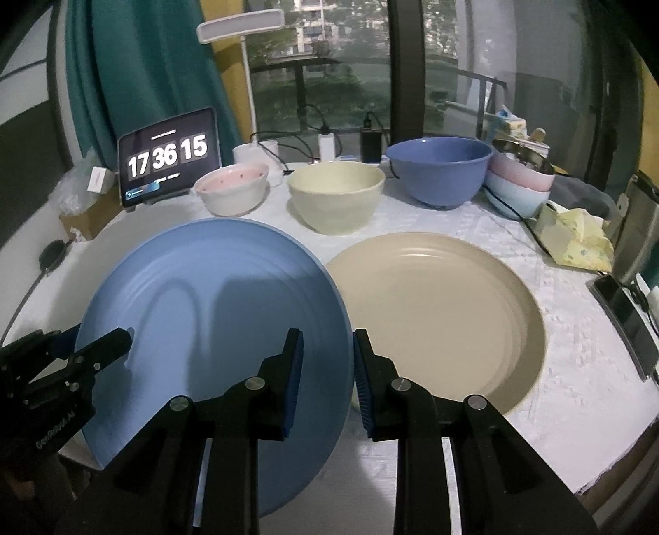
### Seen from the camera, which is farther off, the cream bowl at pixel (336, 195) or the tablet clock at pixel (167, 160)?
My answer is the tablet clock.

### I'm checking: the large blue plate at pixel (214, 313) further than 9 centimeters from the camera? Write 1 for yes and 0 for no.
1

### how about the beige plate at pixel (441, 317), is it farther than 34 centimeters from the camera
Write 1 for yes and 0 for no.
0

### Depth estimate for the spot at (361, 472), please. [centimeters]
Roughly 11.9 centimeters from the viewpoint.

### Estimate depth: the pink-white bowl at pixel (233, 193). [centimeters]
About 32.1 centimeters from the camera.

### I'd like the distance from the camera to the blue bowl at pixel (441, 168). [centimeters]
Depth: 27.0 centimeters.

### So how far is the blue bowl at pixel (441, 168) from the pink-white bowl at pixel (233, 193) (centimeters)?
27.3 centimeters

